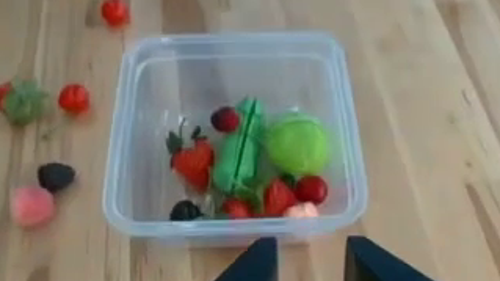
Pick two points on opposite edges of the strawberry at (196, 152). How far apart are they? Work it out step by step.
True size ≈ 3.3 cm
Edge pixels: (177, 172), (208, 141)
Apparent size = √((208 − 177)² + (172 − 141)²) = 44 px
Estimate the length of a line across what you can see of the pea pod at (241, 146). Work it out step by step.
True size ≈ 3.0 cm
Edge pixels: (222, 141), (260, 152)
Apparent size = √((260 − 222)² + (152 − 141)²) = 40 px
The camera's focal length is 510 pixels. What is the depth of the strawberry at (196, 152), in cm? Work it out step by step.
Depth = focal length × true size ÷ apparent size = 510 × 3.3 ÷ 44 = 38.2 cm
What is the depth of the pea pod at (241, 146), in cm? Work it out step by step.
Depth = focal length × true size ÷ apparent size = 510 × 3.0 ÷ 40 = 38.2 cm
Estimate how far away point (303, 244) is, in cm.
38.0
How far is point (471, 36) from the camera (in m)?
0.50
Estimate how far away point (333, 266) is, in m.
0.37
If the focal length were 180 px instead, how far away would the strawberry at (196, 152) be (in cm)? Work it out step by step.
Depth = focal length × true size ÷ apparent size = 180 × 3.3 ÷ 44 = 13.5 cm
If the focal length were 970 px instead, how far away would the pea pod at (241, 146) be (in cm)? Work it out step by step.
Depth = focal length × true size ÷ apparent size = 970 × 3.0 ÷ 40 = 72.8 cm
